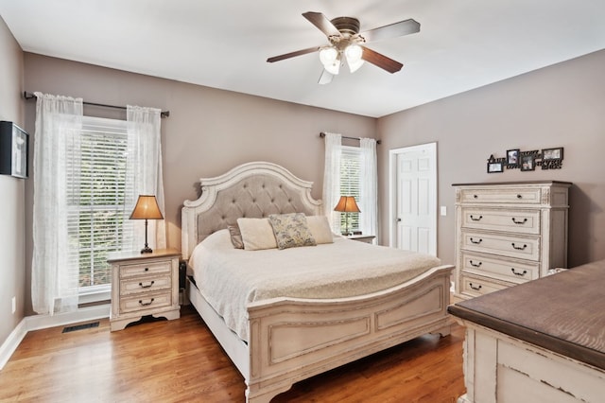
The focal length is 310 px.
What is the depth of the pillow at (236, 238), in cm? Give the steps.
Edges: (232, 224), (239, 249)
Real size ≈ 27.7 cm
Size in pixels = sqrt((239 - 232)^2 + (249 - 224)^2) = 26 px
Distance = focal length * real size / size in pixels = 310 * 27.7 / 26 = 330.3 cm
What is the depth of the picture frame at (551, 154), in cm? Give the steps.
Edges: (541, 153), (563, 153)
Real size ≈ 22.6 cm
Size in pixels = 563 - 541 = 22 px
Distance = focal length * real size / size in pixels = 310 * 22.6 / 22 = 318.5 cm
